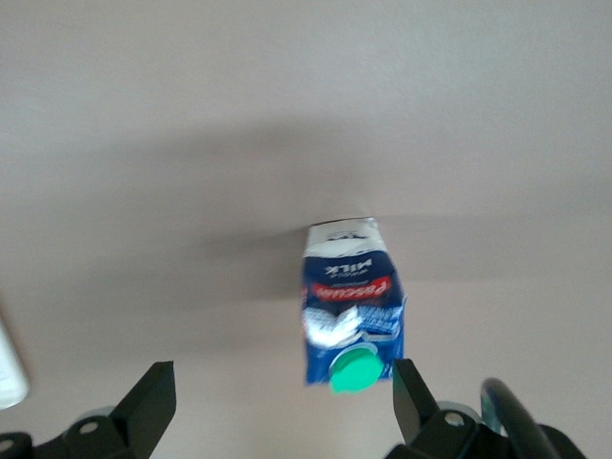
Judging by depth only, is the spot at pixel x=472, y=253 nearer to the viewer than the carton @ x=349, y=306? Answer yes or no. No
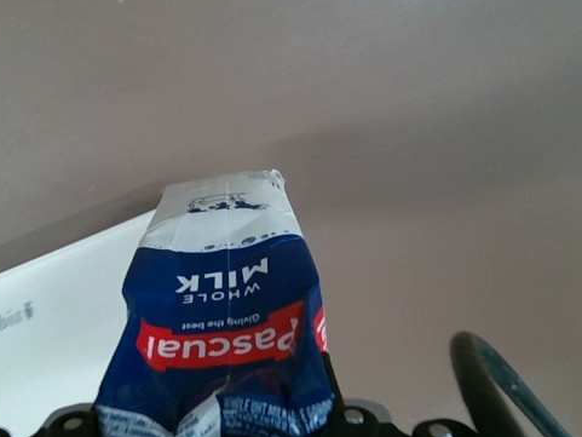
Judging by depth only, is the tray @ x=24, y=352 nearer to the viewer than the milk @ x=217, y=323? Answer yes or no. No
